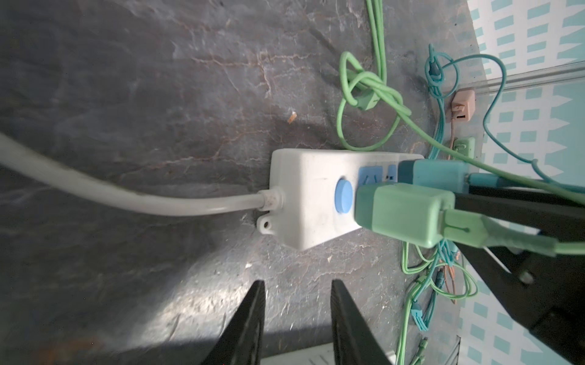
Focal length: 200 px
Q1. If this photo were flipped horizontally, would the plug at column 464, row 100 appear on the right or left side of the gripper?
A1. Left

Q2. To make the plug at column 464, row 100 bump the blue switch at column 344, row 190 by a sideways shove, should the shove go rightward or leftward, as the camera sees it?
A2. Leftward

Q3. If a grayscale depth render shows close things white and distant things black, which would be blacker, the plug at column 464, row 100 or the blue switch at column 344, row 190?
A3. The plug

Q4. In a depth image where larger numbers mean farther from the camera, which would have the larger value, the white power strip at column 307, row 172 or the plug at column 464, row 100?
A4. The plug

